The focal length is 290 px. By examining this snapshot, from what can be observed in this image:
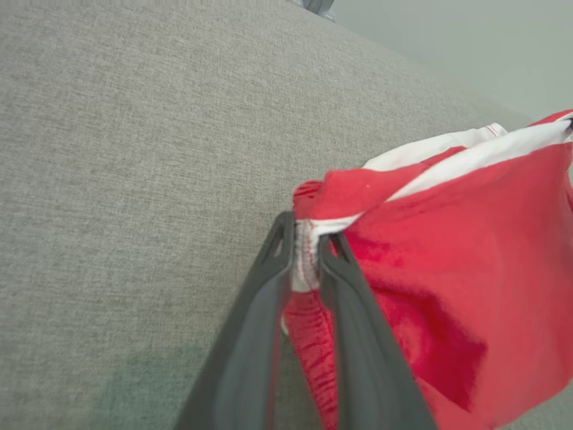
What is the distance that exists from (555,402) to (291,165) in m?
0.240

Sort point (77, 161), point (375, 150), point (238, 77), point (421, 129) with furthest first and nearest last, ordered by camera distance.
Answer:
1. point (421, 129)
2. point (375, 150)
3. point (238, 77)
4. point (77, 161)

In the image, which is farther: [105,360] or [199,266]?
[199,266]

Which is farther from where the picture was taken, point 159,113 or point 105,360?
point 159,113

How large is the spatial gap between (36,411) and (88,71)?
141 millimetres

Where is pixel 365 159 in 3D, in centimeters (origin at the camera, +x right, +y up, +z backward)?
(5.3, 3.8, -19.3)

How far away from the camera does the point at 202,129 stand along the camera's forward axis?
0.151m

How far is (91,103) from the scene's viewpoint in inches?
5.26

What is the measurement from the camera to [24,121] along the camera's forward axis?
0.119 m

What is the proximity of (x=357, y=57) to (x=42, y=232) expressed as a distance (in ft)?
0.851

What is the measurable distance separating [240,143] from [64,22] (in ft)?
0.360

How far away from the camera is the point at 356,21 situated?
548mm

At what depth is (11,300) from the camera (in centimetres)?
9.8

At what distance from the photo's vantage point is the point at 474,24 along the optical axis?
547 millimetres

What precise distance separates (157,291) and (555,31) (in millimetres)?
858

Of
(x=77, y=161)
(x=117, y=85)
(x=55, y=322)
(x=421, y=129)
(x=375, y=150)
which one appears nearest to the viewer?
(x=55, y=322)

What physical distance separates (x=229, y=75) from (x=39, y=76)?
3.66 inches

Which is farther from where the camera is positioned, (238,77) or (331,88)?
(331,88)

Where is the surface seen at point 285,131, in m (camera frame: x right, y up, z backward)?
(-0.001, 0.050, -0.174)

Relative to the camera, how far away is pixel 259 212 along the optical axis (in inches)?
5.74

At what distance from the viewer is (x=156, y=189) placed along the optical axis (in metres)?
0.130

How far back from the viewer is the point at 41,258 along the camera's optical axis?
0.105 m

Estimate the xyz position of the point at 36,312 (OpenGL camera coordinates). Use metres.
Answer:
(-0.085, -0.033, -0.099)
